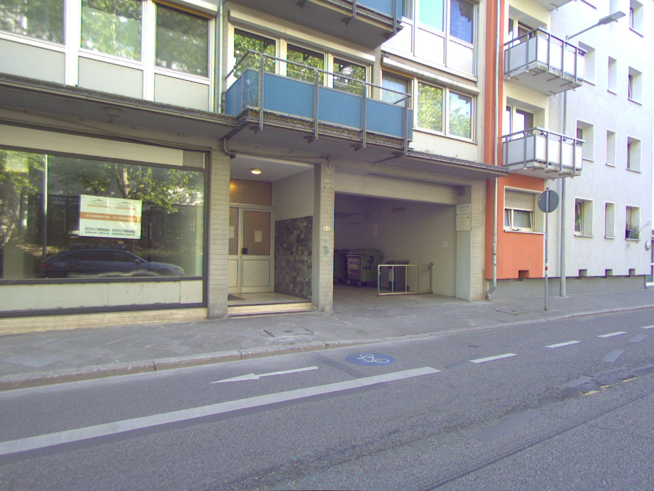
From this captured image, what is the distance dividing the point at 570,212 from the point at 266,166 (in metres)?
11.4

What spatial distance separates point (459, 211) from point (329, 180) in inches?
197

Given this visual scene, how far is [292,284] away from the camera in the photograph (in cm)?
1046

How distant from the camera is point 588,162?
50.6 feet

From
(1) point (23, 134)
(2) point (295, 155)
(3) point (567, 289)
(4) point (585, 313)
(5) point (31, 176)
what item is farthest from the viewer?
(3) point (567, 289)

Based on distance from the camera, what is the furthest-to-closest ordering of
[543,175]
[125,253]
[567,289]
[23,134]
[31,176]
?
1. [125,253]
2. [567,289]
3. [543,175]
4. [31,176]
5. [23,134]

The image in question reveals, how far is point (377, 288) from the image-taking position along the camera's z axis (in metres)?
13.9

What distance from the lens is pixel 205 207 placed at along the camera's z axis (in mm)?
8126

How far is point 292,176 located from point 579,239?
11323mm

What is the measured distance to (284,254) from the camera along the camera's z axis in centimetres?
1143

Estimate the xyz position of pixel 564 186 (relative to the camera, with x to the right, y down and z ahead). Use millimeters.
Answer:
(8480, -2007, 14587)

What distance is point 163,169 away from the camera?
27.1 ft

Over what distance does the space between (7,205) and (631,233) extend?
73.0 ft

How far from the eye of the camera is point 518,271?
13668mm

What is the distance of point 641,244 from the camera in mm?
17729

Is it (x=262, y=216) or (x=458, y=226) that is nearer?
(x=262, y=216)

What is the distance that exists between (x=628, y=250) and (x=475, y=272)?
9430 mm

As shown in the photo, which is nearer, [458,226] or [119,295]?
[119,295]

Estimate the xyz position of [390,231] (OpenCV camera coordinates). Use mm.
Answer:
(2427, -509, 15449)

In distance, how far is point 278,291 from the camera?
1121cm

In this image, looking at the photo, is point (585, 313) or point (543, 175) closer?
point (585, 313)

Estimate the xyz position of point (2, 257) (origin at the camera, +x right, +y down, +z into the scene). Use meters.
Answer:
(-8.57, 0.30, 10.43)

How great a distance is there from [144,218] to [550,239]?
15.8 metres
